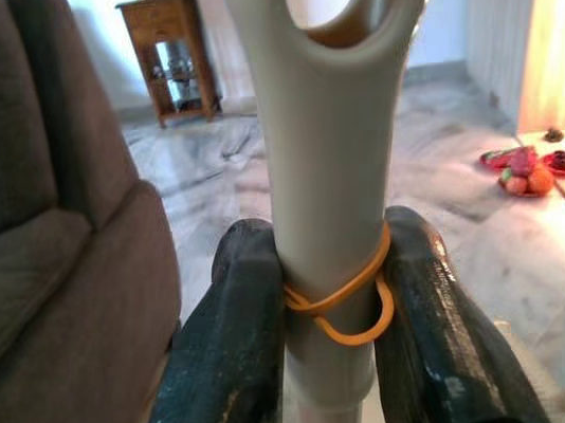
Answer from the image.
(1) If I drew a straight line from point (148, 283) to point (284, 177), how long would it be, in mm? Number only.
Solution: 846
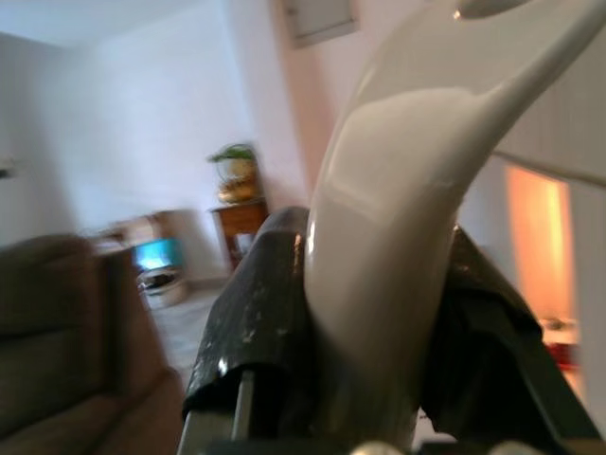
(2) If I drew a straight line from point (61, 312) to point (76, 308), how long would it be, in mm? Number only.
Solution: 31
